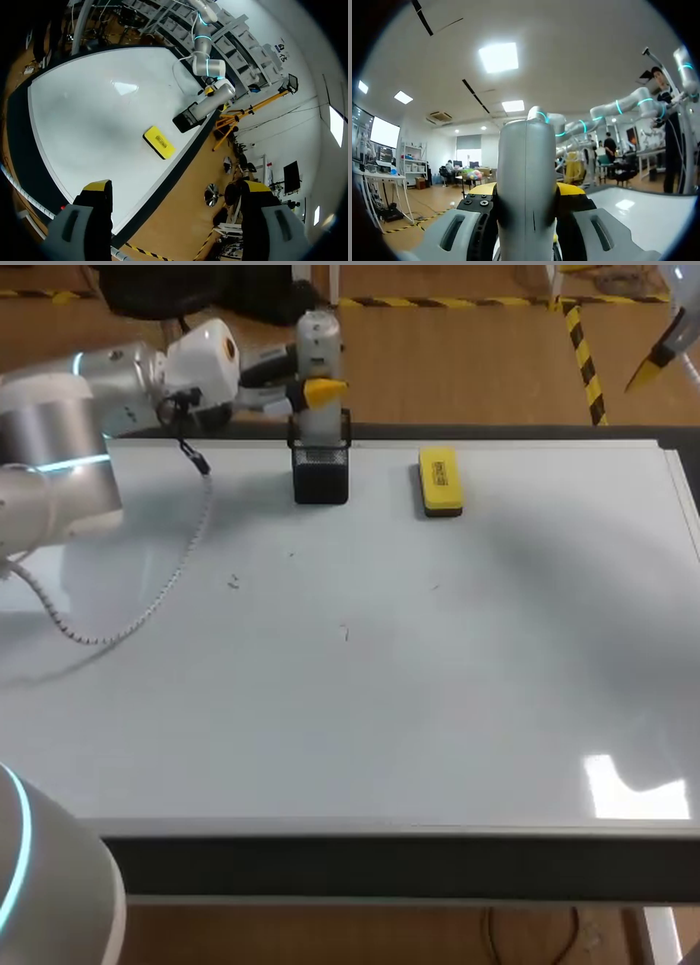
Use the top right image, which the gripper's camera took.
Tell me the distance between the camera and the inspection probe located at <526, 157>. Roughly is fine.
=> 0.08 metres
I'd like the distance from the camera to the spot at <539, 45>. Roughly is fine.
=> 1.46 metres
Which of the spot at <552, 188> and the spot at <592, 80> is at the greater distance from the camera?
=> The spot at <592, 80>
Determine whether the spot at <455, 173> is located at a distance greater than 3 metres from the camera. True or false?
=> True
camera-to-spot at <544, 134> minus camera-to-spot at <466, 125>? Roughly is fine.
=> -3.99 metres
